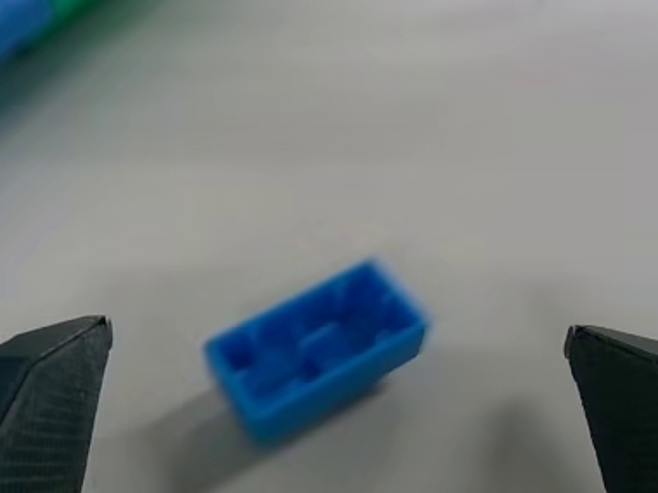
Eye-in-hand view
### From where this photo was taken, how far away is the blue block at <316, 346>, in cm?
11.1 cm.

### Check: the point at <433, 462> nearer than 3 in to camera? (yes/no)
No.

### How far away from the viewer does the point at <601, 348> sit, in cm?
9.3 cm.

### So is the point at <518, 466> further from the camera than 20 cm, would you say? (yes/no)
No.

